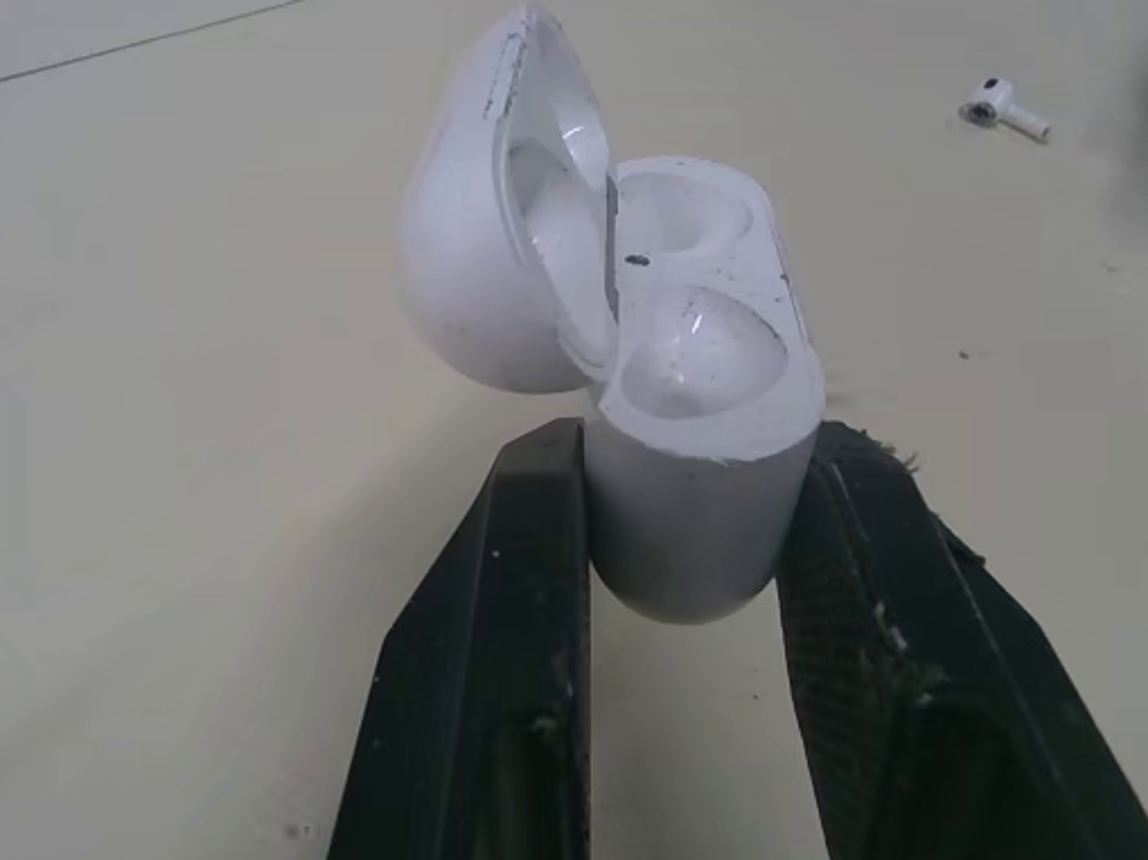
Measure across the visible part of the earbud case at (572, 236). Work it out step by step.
Actual span ≈ 5.1 cm
Edge pixels: (456, 80), (786, 523)
Apparent span = sqrt((786 - 456)^2 + (523 - 80)^2) = 552 px
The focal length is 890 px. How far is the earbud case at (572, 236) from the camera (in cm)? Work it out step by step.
Depth = focal length * actual span / apparent span = 890 * 5.1 / 552 = 8.2 cm
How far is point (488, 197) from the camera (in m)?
0.073
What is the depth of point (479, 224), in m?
0.073
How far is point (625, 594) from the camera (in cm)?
8.5
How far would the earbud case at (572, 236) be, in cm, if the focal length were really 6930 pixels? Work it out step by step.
Depth = focal length * actual span / apparent span = 6930 * 5.1 / 552 = 64.0 cm
